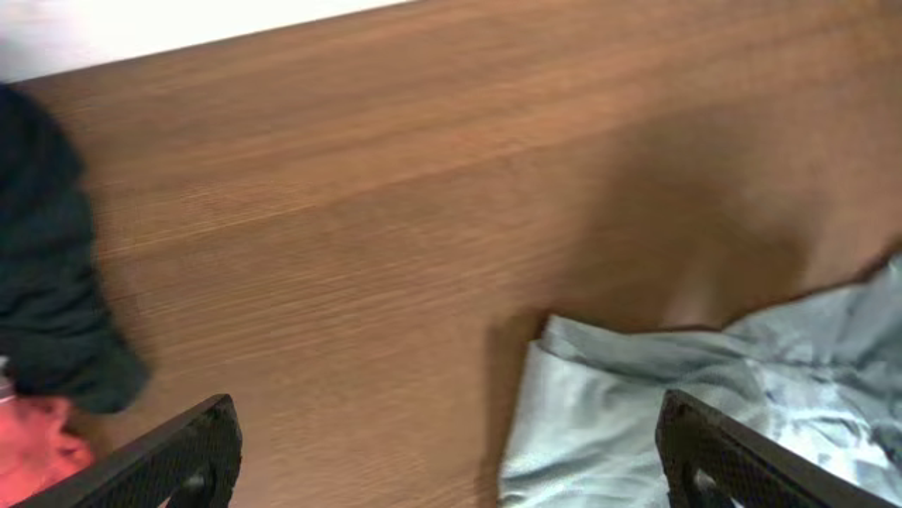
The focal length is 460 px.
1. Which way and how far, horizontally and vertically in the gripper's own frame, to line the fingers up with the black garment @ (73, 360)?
left: 10.1 in, down: 5.0 in
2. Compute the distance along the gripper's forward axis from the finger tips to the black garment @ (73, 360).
6.8 in
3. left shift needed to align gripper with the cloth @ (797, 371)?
no
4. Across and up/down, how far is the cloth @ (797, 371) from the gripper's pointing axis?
right: 11.7 in, down: 7.4 in
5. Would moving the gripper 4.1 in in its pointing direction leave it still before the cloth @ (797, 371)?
yes
